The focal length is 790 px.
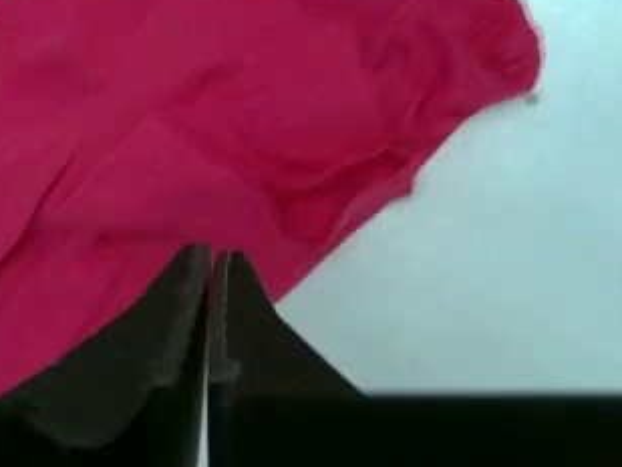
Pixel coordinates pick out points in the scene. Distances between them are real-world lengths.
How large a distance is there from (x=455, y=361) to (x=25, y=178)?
0.235 m

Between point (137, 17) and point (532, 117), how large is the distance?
19.5 cm

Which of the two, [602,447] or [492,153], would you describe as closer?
[602,447]

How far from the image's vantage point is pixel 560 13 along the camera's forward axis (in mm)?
366

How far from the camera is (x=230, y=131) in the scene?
15.10 inches

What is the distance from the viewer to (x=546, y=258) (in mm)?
384

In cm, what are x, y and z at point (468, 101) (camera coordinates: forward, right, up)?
(37.3, 7.3, 6.2)

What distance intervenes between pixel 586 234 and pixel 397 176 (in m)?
0.092

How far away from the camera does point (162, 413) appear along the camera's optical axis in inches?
3.00

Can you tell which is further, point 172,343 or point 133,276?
point 133,276

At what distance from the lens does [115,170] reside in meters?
0.392

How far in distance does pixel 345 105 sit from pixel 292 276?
8.8 centimetres

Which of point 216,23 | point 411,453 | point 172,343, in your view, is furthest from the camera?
point 216,23

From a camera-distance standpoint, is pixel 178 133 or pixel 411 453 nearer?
pixel 411 453

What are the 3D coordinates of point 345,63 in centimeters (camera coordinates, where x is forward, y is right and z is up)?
(37.4, 1.6, 8.1)

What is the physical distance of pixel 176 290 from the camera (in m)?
0.117

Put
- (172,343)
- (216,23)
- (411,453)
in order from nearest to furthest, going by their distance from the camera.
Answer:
1. (411,453)
2. (172,343)
3. (216,23)

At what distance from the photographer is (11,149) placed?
0.394m

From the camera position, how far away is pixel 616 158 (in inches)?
14.75

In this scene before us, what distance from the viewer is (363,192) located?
0.384 m

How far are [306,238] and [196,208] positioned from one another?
57mm

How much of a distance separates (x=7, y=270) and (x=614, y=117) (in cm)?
31.0

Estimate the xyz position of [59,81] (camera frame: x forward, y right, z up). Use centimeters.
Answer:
(38.6, -12.7, 7.7)
